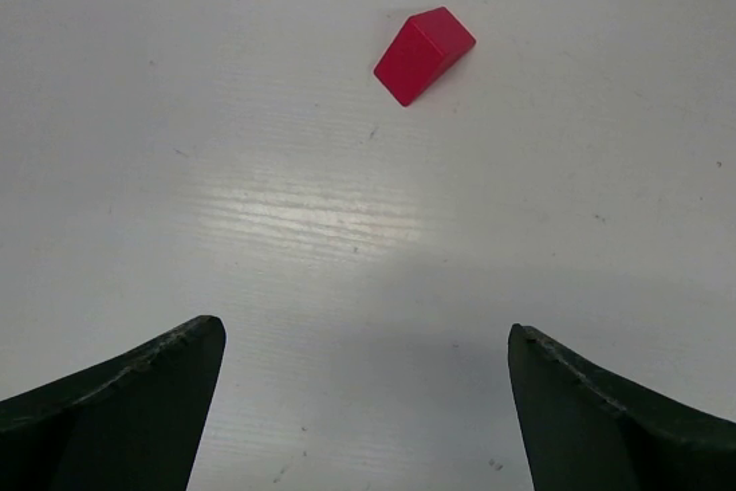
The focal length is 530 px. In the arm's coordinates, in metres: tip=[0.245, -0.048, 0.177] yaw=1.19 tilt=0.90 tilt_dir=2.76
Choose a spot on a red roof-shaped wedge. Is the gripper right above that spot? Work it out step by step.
Red roof-shaped wedge: pixel (432, 39)
Spot straight below the gripper: (373, 306)
Gap right in the picture ≈ 0.031 m
Gap up in the picture ≈ 0.145 m
Picture right, in the arm's axes = (cos(yaw), sin(yaw)) = (cos(1.19), sin(1.19)) = (0.372, 0.928)
Picture up, in the arm's axes = (-sin(yaw), cos(yaw)) = (-0.928, 0.372)
Move = gap right · picture right + gap up · picture up = 0.031 · (0.372, 0.928) + 0.145 · (-0.928, 0.372) = (-0.123, 0.083) m
Target = tip + move = (0.245, -0.048) + (-0.123, 0.083) = (0.122, 0.035) m
Distance to move = √((-0.123)² + 0.083²) = 0.148 m
Lined up (within 0.02 m)? 0.148 ≥ 0.02, so no
